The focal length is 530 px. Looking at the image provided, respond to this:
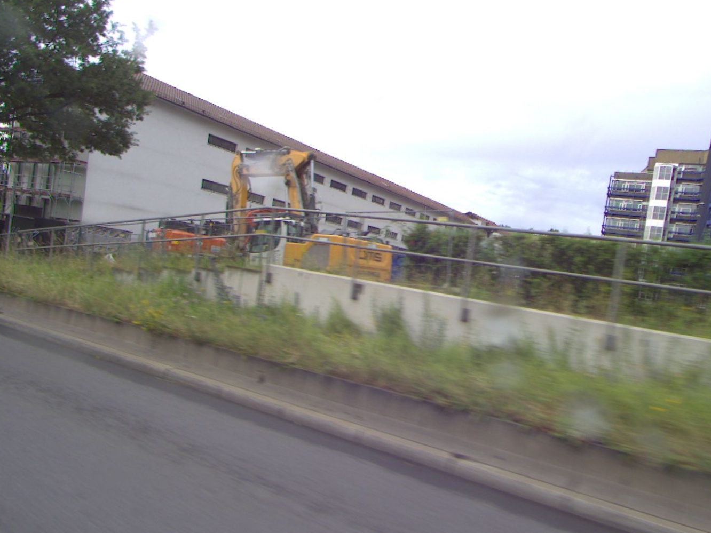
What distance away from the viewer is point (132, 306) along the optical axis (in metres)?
9.32

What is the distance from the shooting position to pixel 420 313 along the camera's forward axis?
7.84 meters

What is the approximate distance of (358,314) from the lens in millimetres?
8557

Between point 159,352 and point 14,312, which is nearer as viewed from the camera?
point 159,352

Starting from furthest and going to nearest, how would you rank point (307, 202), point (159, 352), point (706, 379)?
point (307, 202), point (159, 352), point (706, 379)

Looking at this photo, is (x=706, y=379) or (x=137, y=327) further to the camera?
(x=137, y=327)

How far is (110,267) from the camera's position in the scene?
1318 centimetres

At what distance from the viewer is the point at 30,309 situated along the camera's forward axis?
427 inches

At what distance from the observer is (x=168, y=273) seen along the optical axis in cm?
1076

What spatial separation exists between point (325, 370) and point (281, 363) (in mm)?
618

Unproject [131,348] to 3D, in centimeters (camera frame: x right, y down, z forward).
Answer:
(-341, 122, 850)

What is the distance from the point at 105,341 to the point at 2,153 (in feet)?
34.1

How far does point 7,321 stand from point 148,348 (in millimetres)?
3636

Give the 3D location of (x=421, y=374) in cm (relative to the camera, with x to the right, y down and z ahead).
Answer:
(71, 111, 555)

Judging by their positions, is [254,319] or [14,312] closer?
[254,319]

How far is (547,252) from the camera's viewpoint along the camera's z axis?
1148 cm

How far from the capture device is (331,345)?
7.43 m

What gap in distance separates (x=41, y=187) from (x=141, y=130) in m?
7.72

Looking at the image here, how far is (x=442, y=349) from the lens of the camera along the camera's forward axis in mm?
7116

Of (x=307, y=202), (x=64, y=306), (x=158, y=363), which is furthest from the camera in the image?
(x=307, y=202)

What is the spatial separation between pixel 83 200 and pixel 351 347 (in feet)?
107

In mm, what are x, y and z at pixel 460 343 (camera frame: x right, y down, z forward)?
(1435, 1004, 7013)

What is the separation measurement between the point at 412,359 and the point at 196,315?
3916 millimetres
